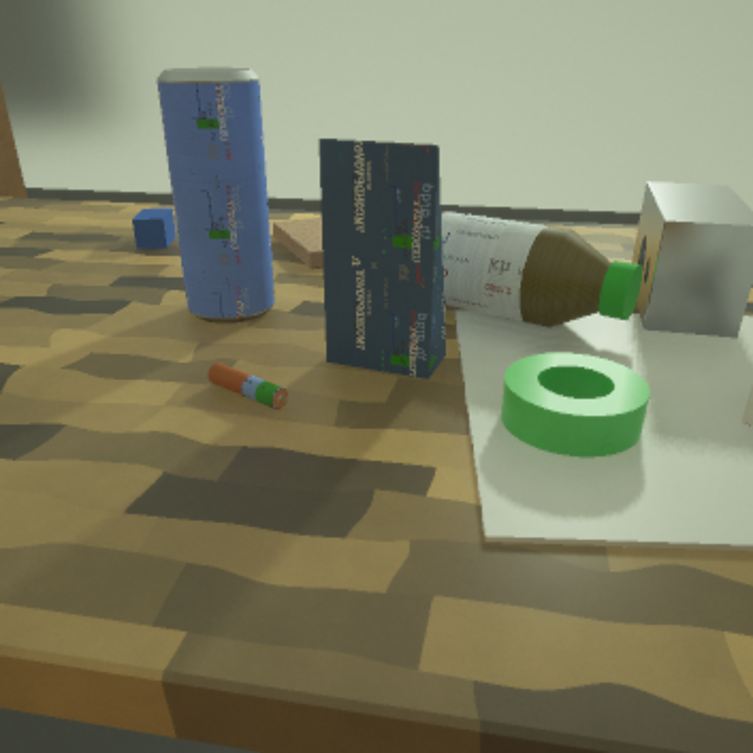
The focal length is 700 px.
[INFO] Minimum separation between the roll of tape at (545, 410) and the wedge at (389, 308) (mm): 44 millimeters
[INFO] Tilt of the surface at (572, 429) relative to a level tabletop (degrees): 90°
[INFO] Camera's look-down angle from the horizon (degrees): 26°
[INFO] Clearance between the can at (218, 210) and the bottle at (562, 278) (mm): 76 millimeters
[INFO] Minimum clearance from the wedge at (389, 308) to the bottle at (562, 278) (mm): 45 millimeters
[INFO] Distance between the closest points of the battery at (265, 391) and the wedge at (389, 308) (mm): 46 millimeters
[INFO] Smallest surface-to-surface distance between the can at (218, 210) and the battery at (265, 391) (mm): 72 millimeters
